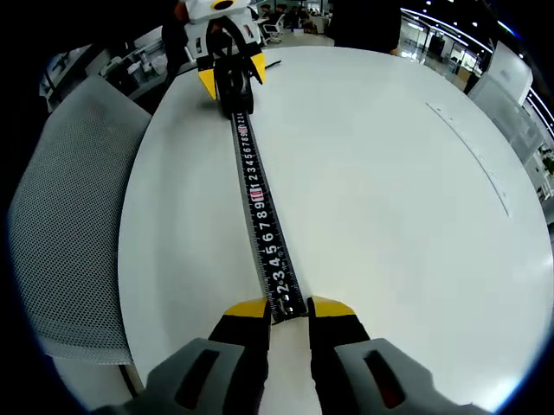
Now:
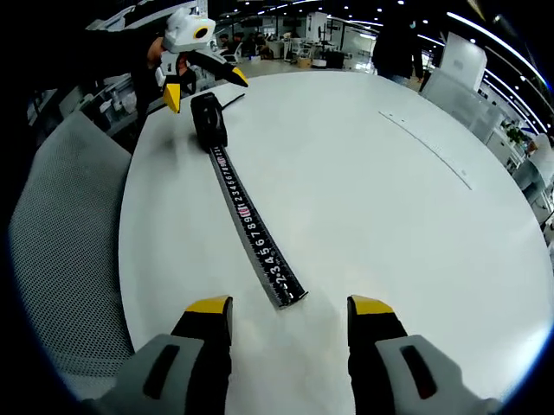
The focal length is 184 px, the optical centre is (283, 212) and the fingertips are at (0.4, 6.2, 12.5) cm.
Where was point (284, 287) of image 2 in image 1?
[285, 298]
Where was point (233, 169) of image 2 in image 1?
[254, 140]
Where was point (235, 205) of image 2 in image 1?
[247, 185]
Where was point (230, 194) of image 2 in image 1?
[245, 170]
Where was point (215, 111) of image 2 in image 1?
[241, 74]
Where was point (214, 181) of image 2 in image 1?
[231, 151]
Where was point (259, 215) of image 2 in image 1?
[273, 202]
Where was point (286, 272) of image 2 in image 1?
[291, 282]
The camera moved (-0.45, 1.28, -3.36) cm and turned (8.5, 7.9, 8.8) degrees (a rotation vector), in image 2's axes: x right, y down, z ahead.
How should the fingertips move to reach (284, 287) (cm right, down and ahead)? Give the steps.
In image 1: (285, 298)
Lens distortion: small
Without the rotation = (285, 298) rotated by (-8.5, -7.9, -8.8) degrees = (275, 335)
Disparity in y = 335 − 287 = 48 px
Pixels from centre = 335 − 212 = 123 px
Depth = (focal length × move down − pixels from centre × move ahead) ÷ disparity = (184 × 1.28 − 123 × (-3.36)) ÷ 48 = (235.52 − (-413.28)) ÷ 48 = 648.8 ÷ 48 = 13.5 cm
Right of the camera ≈ 0.0 cm
Down from the camera ≈ 5.8 cm
Offset = (right, down, depth) − fingertips = (0.0, 5.8, 13.5) − (0.4, 6.2, 12.5) = (-0.4, -0.4, 1.0) cm
Between the fingers? maybe
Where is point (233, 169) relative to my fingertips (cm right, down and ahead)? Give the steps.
In image 1: (254, 140)
Lens distortion: small
Without the rotation = (254, 140) rotated by (-8.5, -7.9, -8.8) degrees = (221, 175)
Disparity in x = 221 − 233 = -12 px
Pixels from centre = 221 − 283 = -62 px
Depth = (focal length × move right − pixels from centre × move ahead) ÷ disparity = (184 × (-0.45) − (-62) × (-3.36)) ÷ (-12) = (-82.8 − 208.32) ÷ (-12) = -291.12 ÷ (-12) = 24.3 cm
Right of the camera ≈ -7.0 cm
Down from the camera ≈ -6.0 cm
Offset = (right, down, depth) − fingertips = (-7.0, -6.0, 24.3) − (0.4, 6.2, 12.5) = (-7.4, -12.2, 11.8) cm
Between the fingers? no
